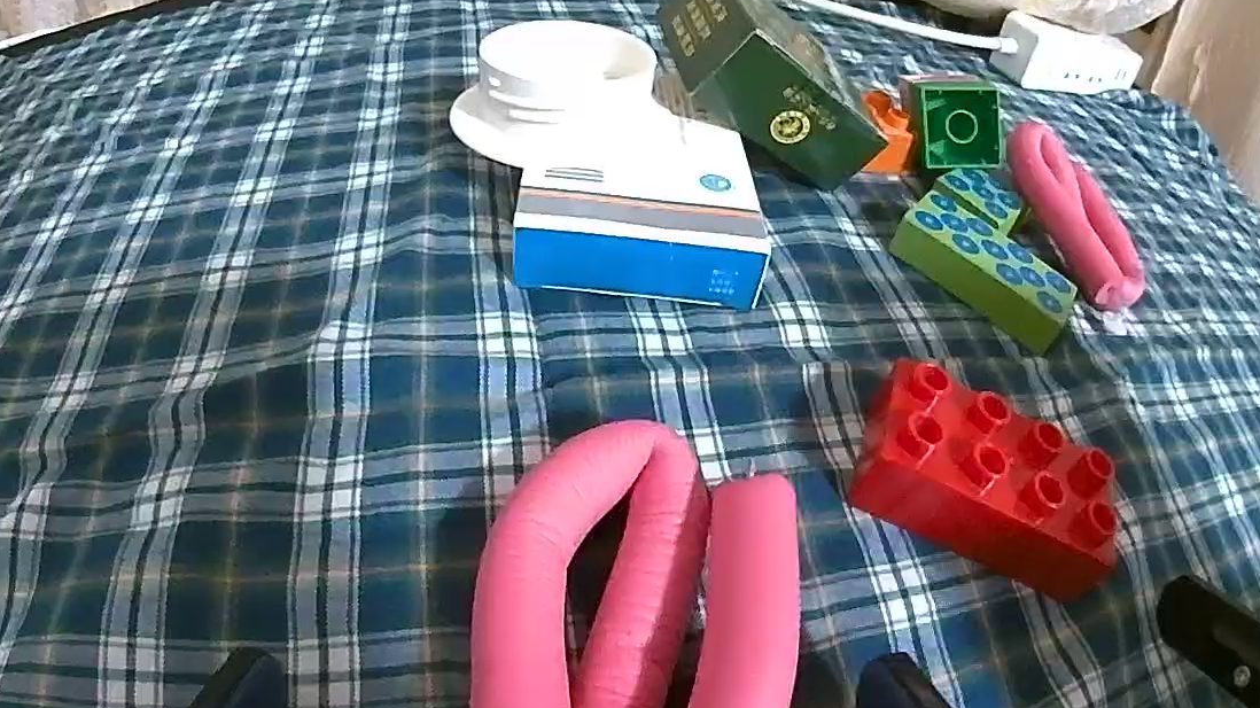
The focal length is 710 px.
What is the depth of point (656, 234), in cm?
16.3
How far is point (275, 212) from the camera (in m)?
0.191
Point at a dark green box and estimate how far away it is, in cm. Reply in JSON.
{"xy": [768, 76], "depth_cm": 17.8}
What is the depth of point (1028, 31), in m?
0.305
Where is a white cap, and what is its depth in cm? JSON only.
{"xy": [561, 93], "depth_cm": 16.7}
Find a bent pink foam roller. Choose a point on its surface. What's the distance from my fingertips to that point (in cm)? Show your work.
Where the fingertips would meet: pixel (567, 633), depth ≈ 13.1 cm
Bent pink foam roller: pixel (636, 650), depth ≈ 10.7 cm
Ahead = object depth - fingertip depth = 10.7 - 13.1 = -2.4 cm
Right of the fingertips ≈ 1.1 cm
Down from the fingertips ≈ -0.4 cm
Straight-line distance = √(ahead² + right² + down²) = √((-2.4)² + 1.1² + (-0.4)²) = 2.7 cm
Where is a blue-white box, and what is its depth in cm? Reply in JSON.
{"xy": [636, 225], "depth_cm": 16.4}
